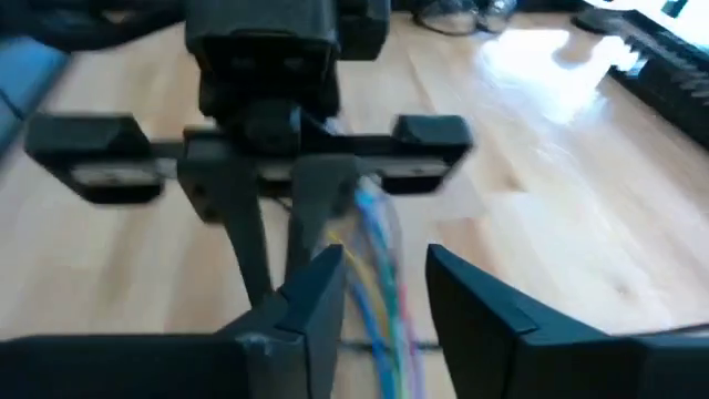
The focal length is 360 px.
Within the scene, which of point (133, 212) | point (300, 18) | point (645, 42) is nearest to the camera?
point (300, 18)

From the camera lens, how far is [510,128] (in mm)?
335

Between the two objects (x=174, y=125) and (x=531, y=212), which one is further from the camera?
(x=174, y=125)

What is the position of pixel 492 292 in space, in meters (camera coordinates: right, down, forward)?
(0.028, 0.019, 0.074)

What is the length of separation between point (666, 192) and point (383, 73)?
10.82 inches

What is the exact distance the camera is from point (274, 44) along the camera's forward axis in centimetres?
10.9

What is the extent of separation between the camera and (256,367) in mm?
34

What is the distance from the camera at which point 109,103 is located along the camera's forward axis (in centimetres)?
32.8

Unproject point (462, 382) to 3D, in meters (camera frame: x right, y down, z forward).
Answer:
(0.023, 0.040, 0.079)

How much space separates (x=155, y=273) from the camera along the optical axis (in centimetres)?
22.0

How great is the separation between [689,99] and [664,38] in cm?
12.7

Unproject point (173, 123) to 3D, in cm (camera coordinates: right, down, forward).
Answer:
(-16.0, -6.8, 31.4)

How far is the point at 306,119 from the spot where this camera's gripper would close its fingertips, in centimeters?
7.1

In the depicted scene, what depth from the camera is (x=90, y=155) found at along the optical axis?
0.136 meters

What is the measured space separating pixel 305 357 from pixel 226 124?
11.2 cm

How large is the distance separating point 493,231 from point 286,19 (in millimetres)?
204

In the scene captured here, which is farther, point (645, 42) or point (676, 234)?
point (645, 42)

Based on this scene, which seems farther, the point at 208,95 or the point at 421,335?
the point at 421,335

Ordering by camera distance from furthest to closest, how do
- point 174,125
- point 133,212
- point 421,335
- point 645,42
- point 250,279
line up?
point 645,42 → point 174,125 → point 133,212 → point 421,335 → point 250,279

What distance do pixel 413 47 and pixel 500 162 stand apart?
20.1 centimetres

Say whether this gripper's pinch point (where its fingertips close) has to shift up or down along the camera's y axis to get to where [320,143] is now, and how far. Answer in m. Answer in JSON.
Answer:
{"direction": "up", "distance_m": 0.043}

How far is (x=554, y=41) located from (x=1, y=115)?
59.2cm

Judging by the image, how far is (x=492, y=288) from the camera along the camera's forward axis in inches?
2.95

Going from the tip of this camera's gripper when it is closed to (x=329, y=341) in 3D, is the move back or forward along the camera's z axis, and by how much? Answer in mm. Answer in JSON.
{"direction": "back", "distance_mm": 35}

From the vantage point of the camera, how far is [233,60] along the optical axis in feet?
0.381

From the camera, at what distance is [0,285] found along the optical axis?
0.688 feet

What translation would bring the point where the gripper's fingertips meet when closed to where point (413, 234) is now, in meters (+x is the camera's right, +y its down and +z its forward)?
(0.029, 0.004, 0.140)
